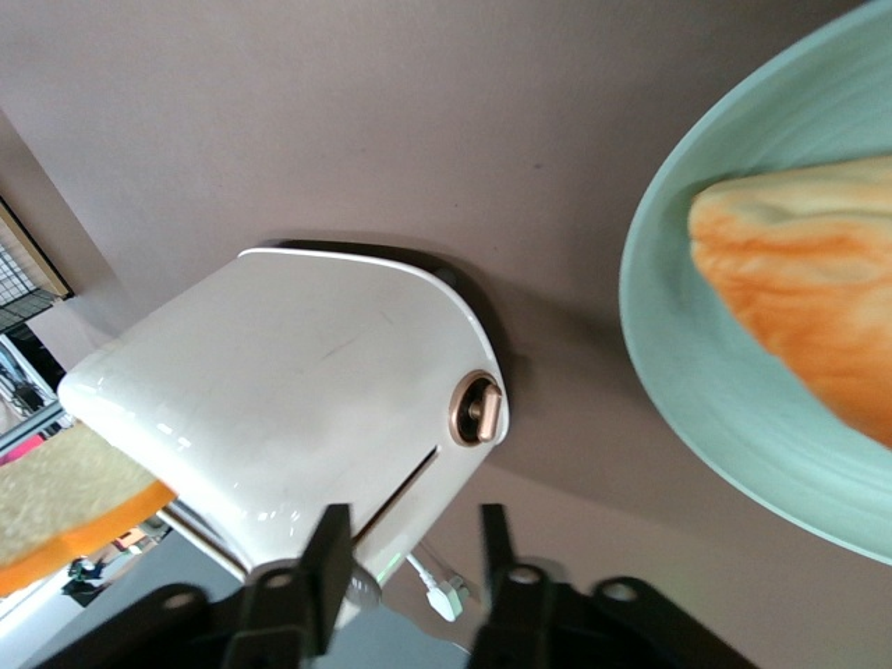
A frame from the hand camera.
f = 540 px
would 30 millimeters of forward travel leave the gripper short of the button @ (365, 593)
Yes.
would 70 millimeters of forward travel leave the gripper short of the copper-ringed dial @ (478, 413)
Yes.
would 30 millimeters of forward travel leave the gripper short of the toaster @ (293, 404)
Yes.
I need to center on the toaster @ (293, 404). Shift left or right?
My answer: left.
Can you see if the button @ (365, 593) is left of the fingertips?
Yes.
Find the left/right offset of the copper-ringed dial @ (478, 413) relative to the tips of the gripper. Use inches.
Looks like 0.9 inches right.
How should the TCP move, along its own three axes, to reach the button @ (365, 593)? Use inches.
It's 0.9 inches left, 2.0 inches down and 1.6 inches forward.
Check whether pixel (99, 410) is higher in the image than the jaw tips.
Yes.
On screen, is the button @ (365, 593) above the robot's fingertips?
No.
